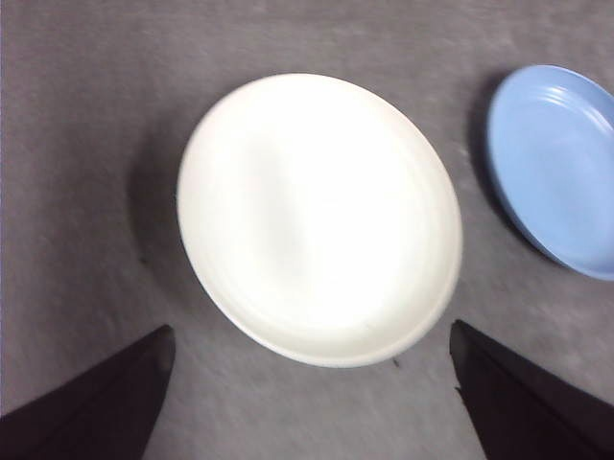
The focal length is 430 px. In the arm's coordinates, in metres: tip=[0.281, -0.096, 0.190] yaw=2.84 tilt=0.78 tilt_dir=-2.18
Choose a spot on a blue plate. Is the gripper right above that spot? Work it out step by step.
Blue plate: pixel (556, 163)
Where the gripper would land: (237, 372)
Error right in the image ≈ 0.283 m
Error up in the image ≈ 0.192 m
Image right, in the arm's axes = (cos(yaw), sin(yaw)) = (cos(2.84), sin(2.84)) = (-0.955, 0.297)
Image up, in the arm's axes = (-sin(yaw), cos(yaw)) = (-0.297, -0.955)
Move = error right · image right + error up · image up = 0.283 · (-0.955, 0.297) + 0.192 · (-0.297, -0.955) = (-0.327, -0.099) m
New position = tip + move = (0.281, -0.096) + (-0.327, -0.099) = (-0.046, -0.195) m
Length of the move = √((-0.327)² + (-0.099)²) = 0.342 m
Lined up (within 0.02 m)? 0.342 ≥ 0.02, so no
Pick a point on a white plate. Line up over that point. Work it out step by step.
White plate: pixel (317, 216)
Where the gripper would land: (237, 372)
Error right in the image ≈ 0.050 m
Error up in the image ≈ 0.110 m
Image right, in the arm's axes = (cos(yaw), sin(yaw)) = (cos(2.84), sin(2.84)) = (-0.955, 0.297)
Image up, in the arm's axes = (-sin(yaw), cos(yaw)) = (-0.297, -0.955)
Move = error right · image right + error up · image up = 0.050 · (-0.955, 0.297) + 0.110 · (-0.297, -0.955) = (-0.080, -0.090) m
New position = tip + move = (0.281, -0.096) + (-0.080, -0.090) = (0.201, -0.186) m
Length of the move = √((-0.080)² + (-0.090)²) = 0.120 m
Lined up to begin with (within 0.02 m)? 0.120 ≥ 0.02, so no
